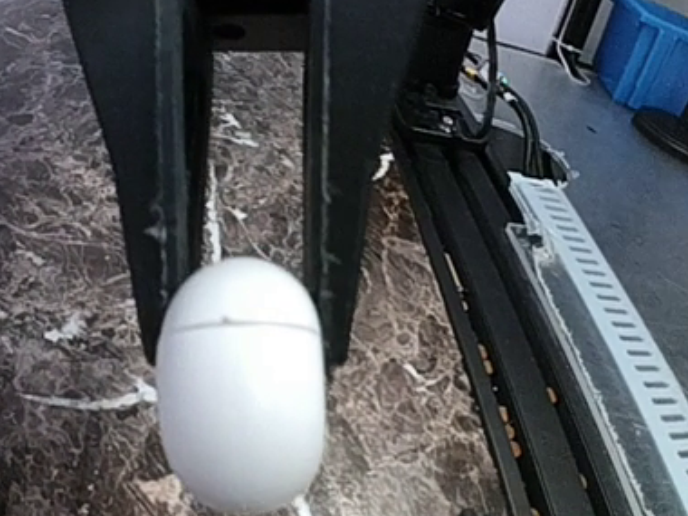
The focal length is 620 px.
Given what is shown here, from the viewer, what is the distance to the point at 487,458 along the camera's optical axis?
23.5 cm

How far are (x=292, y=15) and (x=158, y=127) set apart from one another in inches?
2.23

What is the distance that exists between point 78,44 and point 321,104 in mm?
39

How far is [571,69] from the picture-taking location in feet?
2.322

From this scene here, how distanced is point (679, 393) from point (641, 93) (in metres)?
0.468

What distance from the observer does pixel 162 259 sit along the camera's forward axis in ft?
0.300

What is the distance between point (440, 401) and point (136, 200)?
191 mm

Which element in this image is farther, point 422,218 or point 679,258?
point 679,258

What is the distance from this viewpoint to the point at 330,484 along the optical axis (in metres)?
0.209

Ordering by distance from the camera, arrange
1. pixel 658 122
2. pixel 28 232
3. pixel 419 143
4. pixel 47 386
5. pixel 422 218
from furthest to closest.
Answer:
1. pixel 658 122
2. pixel 419 143
3. pixel 422 218
4. pixel 28 232
5. pixel 47 386

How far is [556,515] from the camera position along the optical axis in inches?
8.68

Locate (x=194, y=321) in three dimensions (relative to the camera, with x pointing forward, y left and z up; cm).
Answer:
(7.9, 1.9, -0.8)

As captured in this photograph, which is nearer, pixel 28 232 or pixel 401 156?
pixel 28 232

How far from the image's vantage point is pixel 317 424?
3.23 inches

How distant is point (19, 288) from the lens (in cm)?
23.6

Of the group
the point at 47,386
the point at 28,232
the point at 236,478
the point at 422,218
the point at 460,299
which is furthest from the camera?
the point at 422,218

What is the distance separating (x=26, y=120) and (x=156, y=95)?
11.84 inches

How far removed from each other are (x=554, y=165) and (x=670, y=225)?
106 mm

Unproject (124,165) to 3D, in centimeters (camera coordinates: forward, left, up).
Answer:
(8.9, 3.3, 1.4)

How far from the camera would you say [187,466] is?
0.258 ft

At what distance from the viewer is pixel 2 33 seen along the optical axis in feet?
1.386

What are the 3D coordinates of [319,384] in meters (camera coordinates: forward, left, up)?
(0.083, 0.003, -0.017)

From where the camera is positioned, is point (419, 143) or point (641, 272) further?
point (419, 143)
